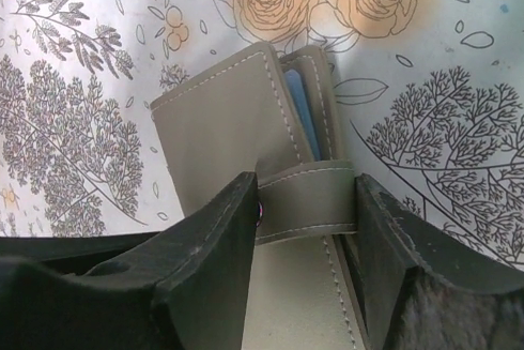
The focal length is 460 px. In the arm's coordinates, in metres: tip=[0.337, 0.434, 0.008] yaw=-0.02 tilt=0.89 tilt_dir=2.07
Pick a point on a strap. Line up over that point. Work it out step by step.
Strap: at (306, 195)
Where the gripper would land: (306, 185)
Error right in the image ≈ 0.007 m
Error up in the image ≈ 0.000 m
Image right, in the arm's axes = (cos(yaw), sin(yaw)) = (cos(-0.02), sin(-0.02)) = (1.000, -0.020)
Image up, in the arm's axes = (-sin(yaw), cos(yaw)) = (0.020, 1.000)
Move = error right * image right + error up * image up = 0.007 * (1.000, -0.020) + 0.000 * (0.020, 1.000) = (0.007, 0.000) m
Goal = tip + move = (0.337, 0.434) + (0.007, 0.000) = (0.344, 0.434) m
Length of the move = sqrt(0.007^2 + 0.000^2) = 0.007 m
Lined up before the move (within 0.02 m)? 0.007 < 0.02, so yes
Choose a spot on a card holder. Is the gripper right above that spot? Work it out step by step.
Card holder: at (230, 131)
Where the gripper would land: (306, 185)
Error right in the image ≈ -0.027 m
Error up in the image ≈ 0.016 m
Image right, in the arm's axes = (cos(yaw), sin(yaw)) = (cos(-0.02), sin(-0.02)) = (1.000, -0.020)
Image up, in the arm's axes = (-sin(yaw), cos(yaw)) = (0.020, 1.000)
Move = error right * image right + error up * image up = -0.027 * (1.000, -0.020) + 0.016 * (0.020, 1.000) = (-0.027, 0.017) m
Goal = tip + move = (0.337, 0.434) + (-0.027, 0.017) = (0.310, 0.451) m
Length of the move = sqrt((-0.027)^2 + 0.017^2) = 0.032 m
Lined up (within 0.02 m)? 0.032 >= 0.02, so no
